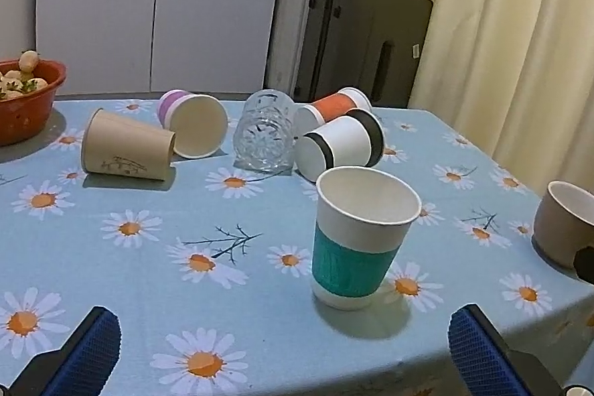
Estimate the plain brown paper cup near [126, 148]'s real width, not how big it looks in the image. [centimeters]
5.7 cm.

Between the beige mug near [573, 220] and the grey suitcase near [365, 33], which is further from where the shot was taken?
The grey suitcase.

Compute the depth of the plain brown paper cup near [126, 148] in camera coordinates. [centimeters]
38.5 cm.

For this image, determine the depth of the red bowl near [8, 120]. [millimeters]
400 mm.

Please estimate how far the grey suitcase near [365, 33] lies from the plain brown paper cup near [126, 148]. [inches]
43.9 in.

